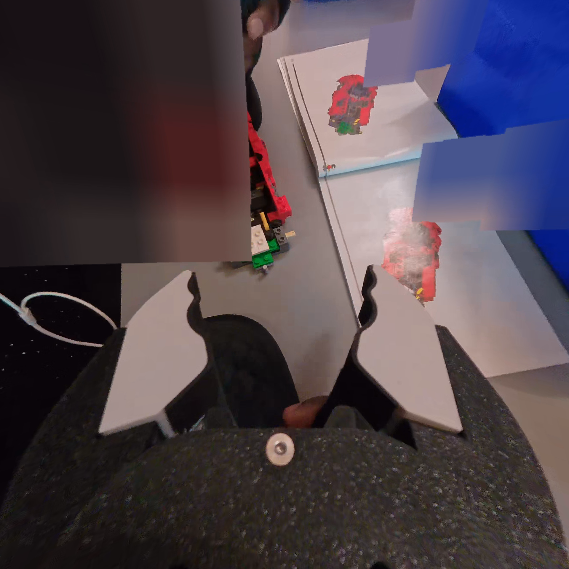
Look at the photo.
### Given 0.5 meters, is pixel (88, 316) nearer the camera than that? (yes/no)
Yes

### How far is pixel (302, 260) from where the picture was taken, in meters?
It's roughly 0.198 meters from the lens.

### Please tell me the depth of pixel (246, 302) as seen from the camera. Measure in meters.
The camera is 0.190 meters from pixel (246, 302).

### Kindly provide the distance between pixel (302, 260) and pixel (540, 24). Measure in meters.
About 0.200 meters.

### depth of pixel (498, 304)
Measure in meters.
About 0.174 meters from the camera.

